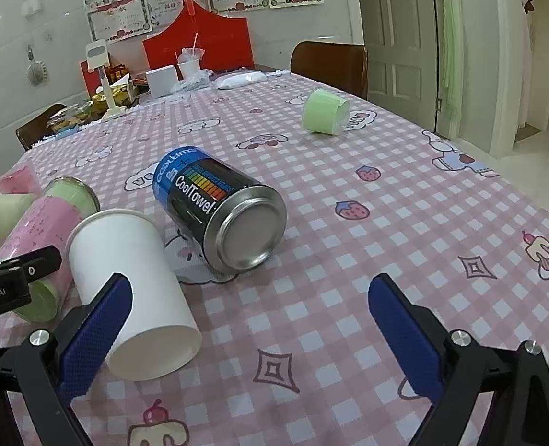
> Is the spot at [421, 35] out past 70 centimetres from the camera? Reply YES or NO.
YES
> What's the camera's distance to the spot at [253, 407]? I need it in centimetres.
13.1 centimetres
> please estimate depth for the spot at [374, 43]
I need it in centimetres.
195.6 centimetres
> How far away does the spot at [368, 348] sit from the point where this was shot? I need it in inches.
5.9 inches
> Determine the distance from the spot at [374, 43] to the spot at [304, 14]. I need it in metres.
1.120 metres
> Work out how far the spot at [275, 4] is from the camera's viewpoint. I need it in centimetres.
108.9 centimetres
